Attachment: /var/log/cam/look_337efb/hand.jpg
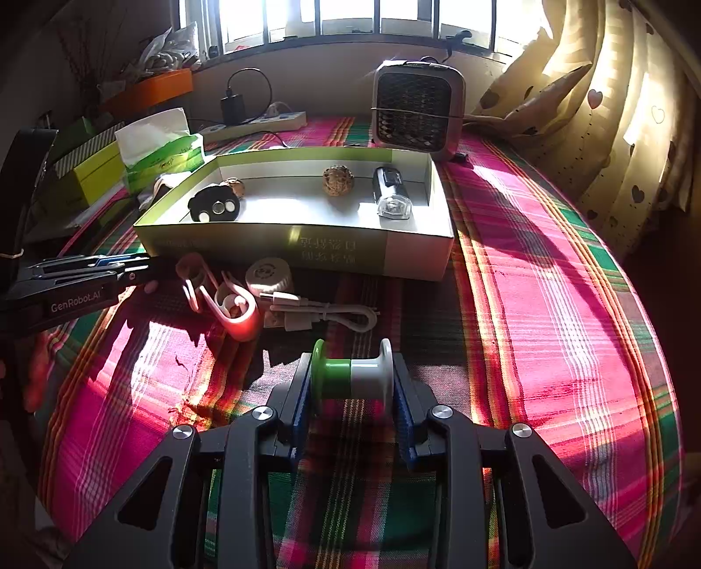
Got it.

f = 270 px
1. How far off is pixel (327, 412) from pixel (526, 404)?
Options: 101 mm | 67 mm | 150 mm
101 mm
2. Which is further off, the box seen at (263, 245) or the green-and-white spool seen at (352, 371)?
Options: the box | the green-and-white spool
the box
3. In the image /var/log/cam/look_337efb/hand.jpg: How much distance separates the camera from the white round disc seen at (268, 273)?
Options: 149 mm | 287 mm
149 mm
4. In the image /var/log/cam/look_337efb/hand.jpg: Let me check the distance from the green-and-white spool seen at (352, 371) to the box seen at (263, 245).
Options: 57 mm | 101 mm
101 mm
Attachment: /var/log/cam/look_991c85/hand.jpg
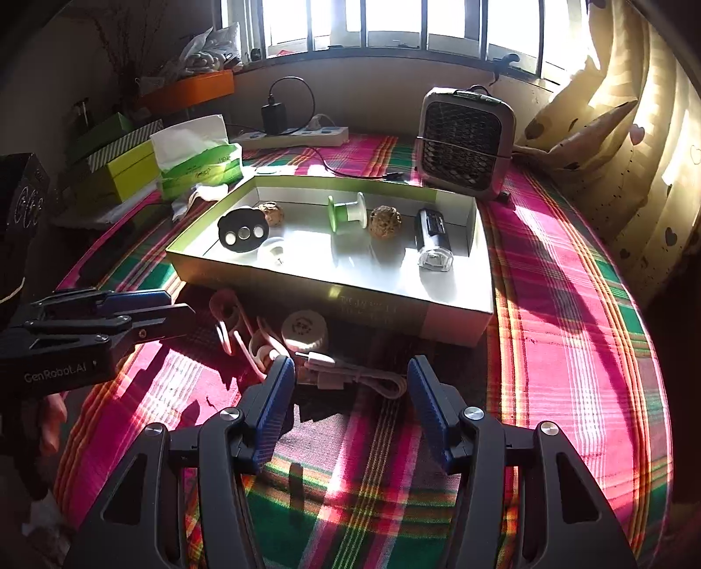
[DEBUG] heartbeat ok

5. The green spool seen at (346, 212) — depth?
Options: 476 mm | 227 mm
227 mm
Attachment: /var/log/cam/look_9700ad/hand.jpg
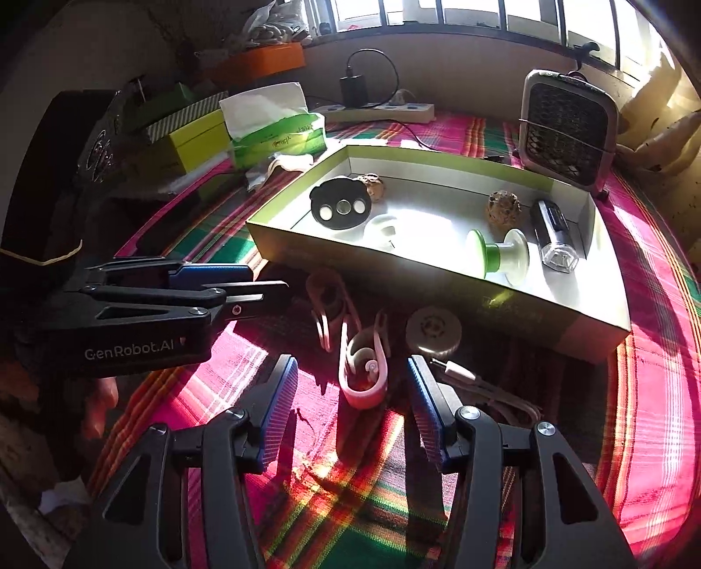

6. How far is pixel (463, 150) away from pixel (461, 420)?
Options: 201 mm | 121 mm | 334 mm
334 mm
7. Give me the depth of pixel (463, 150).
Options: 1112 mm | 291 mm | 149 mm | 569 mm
291 mm
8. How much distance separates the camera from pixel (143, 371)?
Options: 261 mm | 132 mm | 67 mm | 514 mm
67 mm
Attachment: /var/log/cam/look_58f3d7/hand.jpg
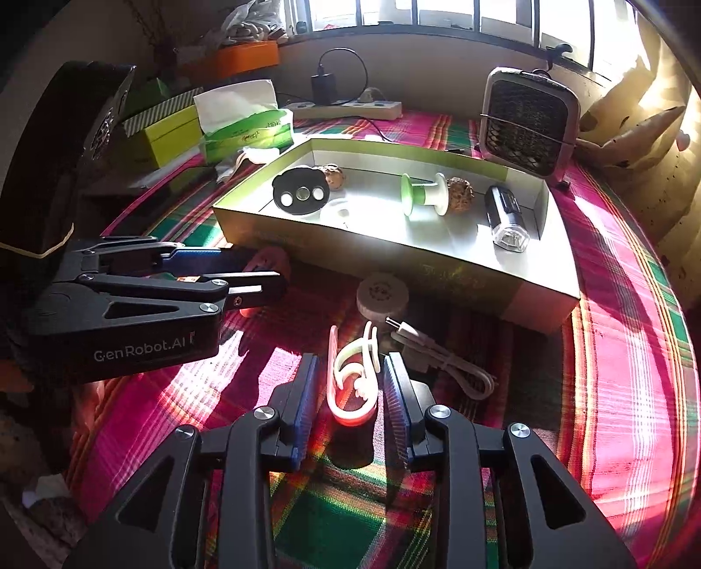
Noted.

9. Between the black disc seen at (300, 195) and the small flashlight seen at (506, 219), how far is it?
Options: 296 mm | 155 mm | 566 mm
155 mm
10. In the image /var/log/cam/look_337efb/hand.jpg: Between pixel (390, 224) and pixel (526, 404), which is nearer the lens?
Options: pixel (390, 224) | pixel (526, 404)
pixel (526, 404)
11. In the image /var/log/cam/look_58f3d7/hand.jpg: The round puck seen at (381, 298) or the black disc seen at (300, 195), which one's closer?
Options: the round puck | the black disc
the round puck
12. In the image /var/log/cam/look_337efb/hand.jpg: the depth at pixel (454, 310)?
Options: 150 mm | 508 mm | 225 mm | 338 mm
150 mm
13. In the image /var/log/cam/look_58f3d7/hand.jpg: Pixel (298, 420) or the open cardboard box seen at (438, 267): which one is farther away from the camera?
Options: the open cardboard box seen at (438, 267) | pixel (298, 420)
the open cardboard box seen at (438, 267)
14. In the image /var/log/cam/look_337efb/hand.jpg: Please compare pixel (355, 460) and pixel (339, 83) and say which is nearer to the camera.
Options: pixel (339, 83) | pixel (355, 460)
pixel (355, 460)
